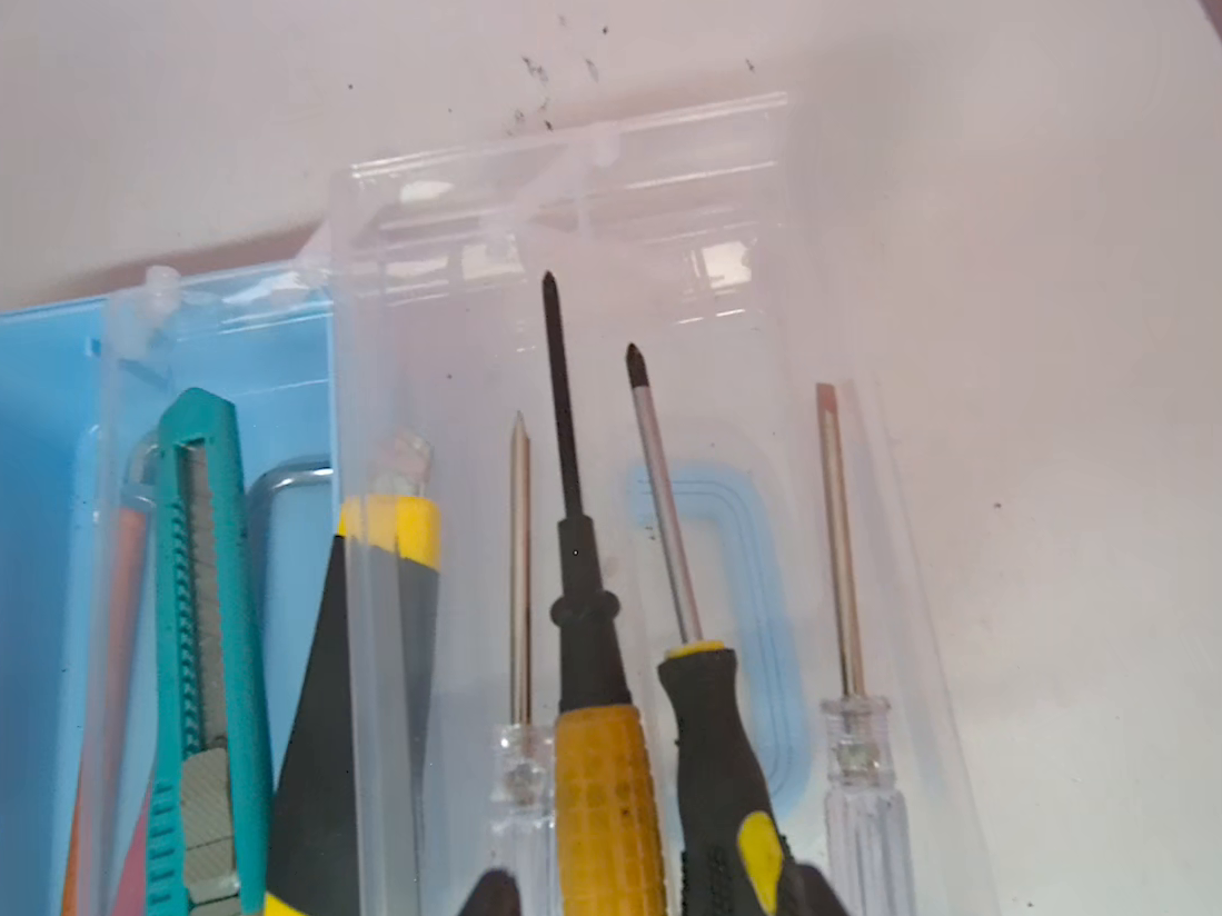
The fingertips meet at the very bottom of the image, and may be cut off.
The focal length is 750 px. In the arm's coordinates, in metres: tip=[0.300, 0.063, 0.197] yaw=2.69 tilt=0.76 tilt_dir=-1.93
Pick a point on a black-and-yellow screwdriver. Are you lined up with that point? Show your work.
Black-and-yellow screwdriver: pixel (734, 854)
Where the gripper would land if it went straight down: (653, 836)
Offset right in the picture ≈ 0.015 m
Offset up in the picture ≈ -0.002 m
Picture right, in the arm's axes = (cos(yaw), sin(yaw)) = (cos(2.69), sin(2.69)) = (-0.900, 0.436)
Picture up, in the arm's axes = (-sin(yaw), cos(yaw)) = (-0.436, -0.900)
Move = offset right × picture right + offset up × picture up = 0.015 × (-0.900, 0.436) + (-0.002) × (-0.436, -0.900) = (-0.013, 0.008) m
Target = tip + move = (0.300, 0.063) + (-0.013, 0.008) = (0.287, 0.071) m
Distance to move = √((-0.013)² + 0.008²) = 0.015 m
Lined up (within 0.02 m)? 0.015 < 0.02, so yes
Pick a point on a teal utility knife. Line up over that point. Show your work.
Teal utility knife: pixel (208, 826)
Where the gripper would land if it went straight down: (653, 836)
Offset right in the picture ≈ -0.118 m
Offset up in the picture ≈ -0.003 m
Picture right, in the arm's axes = (cos(yaw), sin(yaw)) = (cos(2.69), sin(2.69)) = (-0.900, 0.436)
Picture up, in the arm's axes = (-sin(yaw), cos(yaw)) = (-0.436, -0.900)
Move = offset right × picture right + offset up × picture up = -0.118 × (-0.900, 0.436) + (-0.003) × (-0.436, -0.900) = (0.108, -0.049) m
Target = tip + move = (0.300, 0.063) + (0.108, -0.049) = (0.408, 0.014) m
Distance to move = √(0.108² + (-0.049)²) = 0.119 m
Lined up before moving (within 0.02 m)? 0.119 ≥ 0.02, so no
